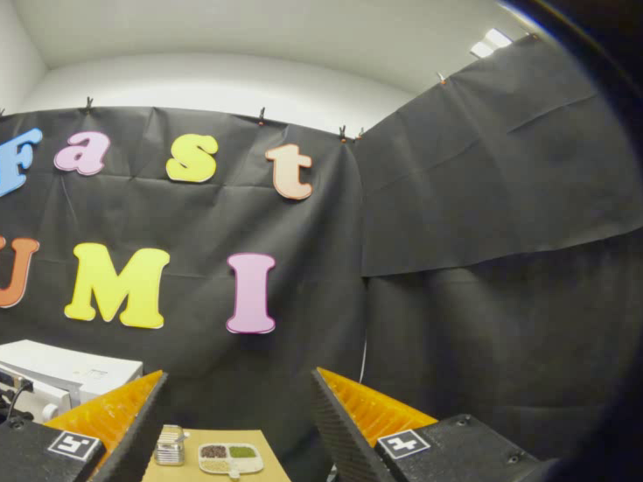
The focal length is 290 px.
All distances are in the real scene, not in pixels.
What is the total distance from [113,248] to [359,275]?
909 millimetres

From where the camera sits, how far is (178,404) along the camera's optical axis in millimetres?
667

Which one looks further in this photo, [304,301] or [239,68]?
[239,68]

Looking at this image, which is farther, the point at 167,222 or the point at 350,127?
the point at 350,127

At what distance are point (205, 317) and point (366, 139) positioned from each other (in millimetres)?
1086

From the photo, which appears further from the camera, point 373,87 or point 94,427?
point 373,87

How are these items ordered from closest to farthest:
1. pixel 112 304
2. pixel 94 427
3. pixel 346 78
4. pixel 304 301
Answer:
1. pixel 94 427
2. pixel 112 304
3. pixel 304 301
4. pixel 346 78

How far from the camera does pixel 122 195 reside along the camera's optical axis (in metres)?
0.781

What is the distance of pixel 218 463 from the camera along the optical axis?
429mm

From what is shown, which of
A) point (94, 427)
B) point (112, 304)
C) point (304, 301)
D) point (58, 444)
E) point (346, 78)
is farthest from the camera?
point (346, 78)

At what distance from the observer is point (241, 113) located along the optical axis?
1116 millimetres

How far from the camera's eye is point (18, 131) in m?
0.567

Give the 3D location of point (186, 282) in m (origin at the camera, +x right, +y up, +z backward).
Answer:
(-0.424, -0.151, -0.806)

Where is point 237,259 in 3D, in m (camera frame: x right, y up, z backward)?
(-0.274, -0.068, -0.886)

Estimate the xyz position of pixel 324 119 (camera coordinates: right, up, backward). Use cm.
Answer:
(6.5, 70.9, -134.5)

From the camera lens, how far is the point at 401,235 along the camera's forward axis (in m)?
0.967

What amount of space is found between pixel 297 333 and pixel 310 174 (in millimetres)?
710

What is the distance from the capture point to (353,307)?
104.5 centimetres

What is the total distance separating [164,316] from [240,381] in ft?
1.183

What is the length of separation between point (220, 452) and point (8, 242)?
1.055 meters

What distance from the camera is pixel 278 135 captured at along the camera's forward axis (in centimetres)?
114.9

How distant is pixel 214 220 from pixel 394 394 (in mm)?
928

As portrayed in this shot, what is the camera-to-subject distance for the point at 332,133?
1302mm
